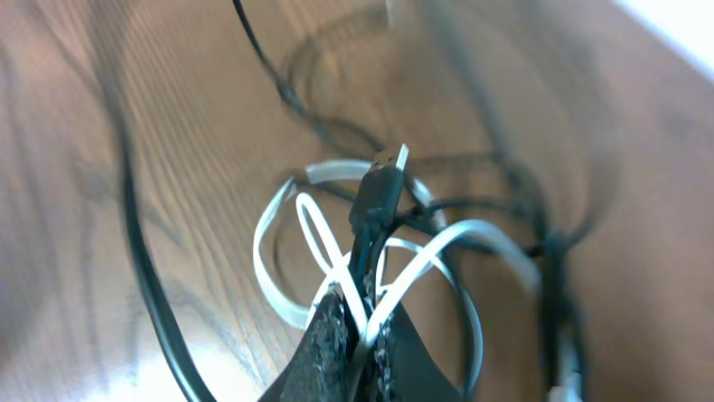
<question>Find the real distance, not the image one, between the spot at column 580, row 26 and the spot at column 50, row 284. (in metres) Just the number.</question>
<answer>0.526</answer>
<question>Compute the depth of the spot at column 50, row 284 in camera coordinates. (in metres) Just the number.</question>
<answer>0.246</answer>
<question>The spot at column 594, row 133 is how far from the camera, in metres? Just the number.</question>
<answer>0.330</answer>
